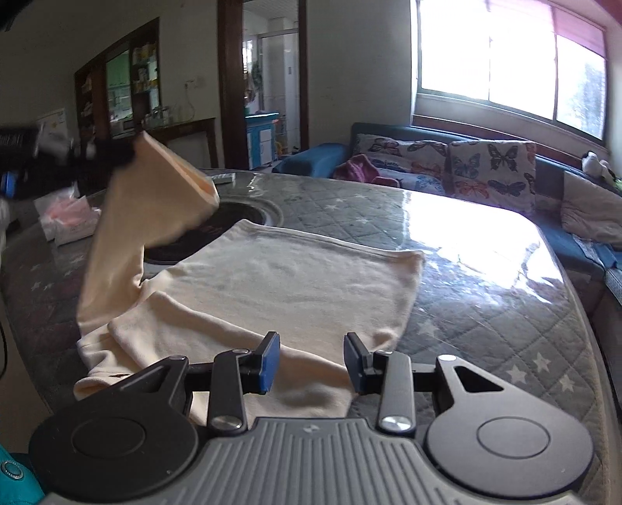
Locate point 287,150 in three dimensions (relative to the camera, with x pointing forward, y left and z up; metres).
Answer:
(4.320, 0.387, 1.900)

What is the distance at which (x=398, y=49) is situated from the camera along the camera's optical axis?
1534 mm

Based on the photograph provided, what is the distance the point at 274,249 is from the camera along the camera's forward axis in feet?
1.255

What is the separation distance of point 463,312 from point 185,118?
3.006 metres

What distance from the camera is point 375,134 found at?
5.994 ft

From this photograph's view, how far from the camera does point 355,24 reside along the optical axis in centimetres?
151.6

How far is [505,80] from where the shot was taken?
1.776 metres

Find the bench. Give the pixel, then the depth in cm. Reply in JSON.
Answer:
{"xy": [486, 303], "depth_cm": 28.5}

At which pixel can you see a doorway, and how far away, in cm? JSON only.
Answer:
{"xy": [268, 78], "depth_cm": 372.2}

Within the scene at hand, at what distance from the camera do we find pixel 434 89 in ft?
7.001

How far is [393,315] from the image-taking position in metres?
0.266

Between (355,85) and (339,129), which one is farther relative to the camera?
(339,129)

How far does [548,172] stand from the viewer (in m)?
1.378

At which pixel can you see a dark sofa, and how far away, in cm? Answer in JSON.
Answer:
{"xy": [458, 136], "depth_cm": 165.4}

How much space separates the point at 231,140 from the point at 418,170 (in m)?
1.759

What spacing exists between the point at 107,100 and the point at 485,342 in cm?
494.1

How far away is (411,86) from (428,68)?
79.5 centimetres

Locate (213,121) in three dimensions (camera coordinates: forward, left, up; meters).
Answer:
(2.339, 0.924, 1.383)

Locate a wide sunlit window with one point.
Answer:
(509, 62)

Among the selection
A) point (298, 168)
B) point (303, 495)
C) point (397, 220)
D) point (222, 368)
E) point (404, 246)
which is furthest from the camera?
point (298, 168)

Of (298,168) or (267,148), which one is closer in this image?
(298,168)
